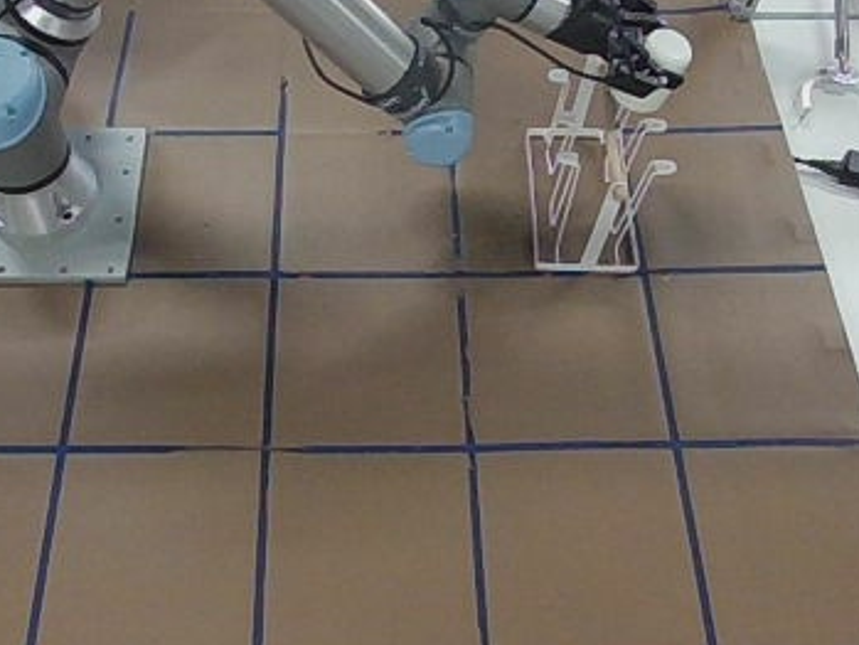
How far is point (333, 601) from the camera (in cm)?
97.7
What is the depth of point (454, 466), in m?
1.049
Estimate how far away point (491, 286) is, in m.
1.170
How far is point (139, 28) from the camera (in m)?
1.401
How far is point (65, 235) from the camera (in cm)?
119.2
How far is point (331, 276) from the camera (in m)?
1.181
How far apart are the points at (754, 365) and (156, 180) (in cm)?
81.9
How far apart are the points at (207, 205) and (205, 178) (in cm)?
4.7
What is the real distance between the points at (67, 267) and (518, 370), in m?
0.591
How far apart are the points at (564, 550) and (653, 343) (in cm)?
29.2
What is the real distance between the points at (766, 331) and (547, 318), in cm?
27.1
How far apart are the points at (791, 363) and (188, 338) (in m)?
0.744
